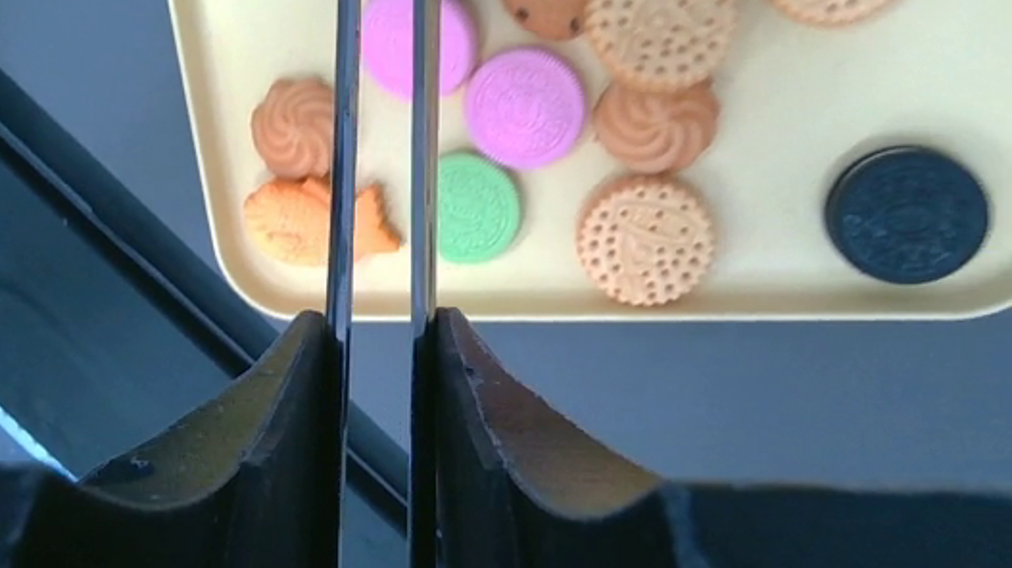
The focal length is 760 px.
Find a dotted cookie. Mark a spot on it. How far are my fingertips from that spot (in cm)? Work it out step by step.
Where the fingertips would meet: pixel (380, 323), depth: about 14.9 cm
Dotted cookie: pixel (661, 4), depth: about 24.5 cm
Ahead = object depth - fingertip depth = 24.5 - 14.9 = 9.6 cm
Right of the fingertips: about 9.0 cm
Down from the fingertips: about -9.1 cm
Total distance = sqrt(ahead^2 + right^2 + down^2) = sqrt(9.6^2 + 9.0^2 + (-9.1)^2) = 16.0 cm
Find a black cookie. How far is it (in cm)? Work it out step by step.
Position in the image: (905, 210)
Edge pixels: (907, 148), (907, 284)
Apparent size = 284 - 148 = 136 px
True size: about 4.6 cm
Depth = focal length * true size / apparent size = 760 * 4.6 / 136 = 25.7 cm
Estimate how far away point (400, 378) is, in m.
0.332
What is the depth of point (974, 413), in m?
0.270
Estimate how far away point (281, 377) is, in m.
0.104
